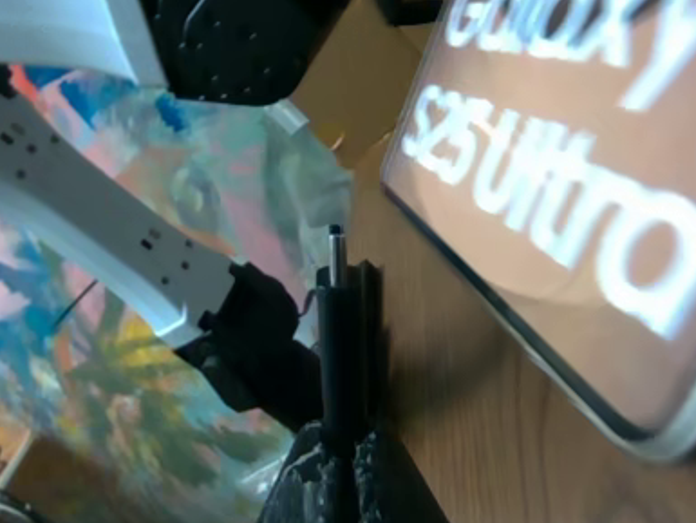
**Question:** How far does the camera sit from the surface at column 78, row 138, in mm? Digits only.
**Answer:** 1008

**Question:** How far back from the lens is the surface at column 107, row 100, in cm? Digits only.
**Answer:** 97.2

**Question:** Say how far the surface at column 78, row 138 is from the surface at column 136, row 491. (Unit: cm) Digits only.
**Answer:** 104.7

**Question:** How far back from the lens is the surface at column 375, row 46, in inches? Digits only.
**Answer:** 35.1

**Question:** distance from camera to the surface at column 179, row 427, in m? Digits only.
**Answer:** 1.441

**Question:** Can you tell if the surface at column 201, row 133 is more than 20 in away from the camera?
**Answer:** yes

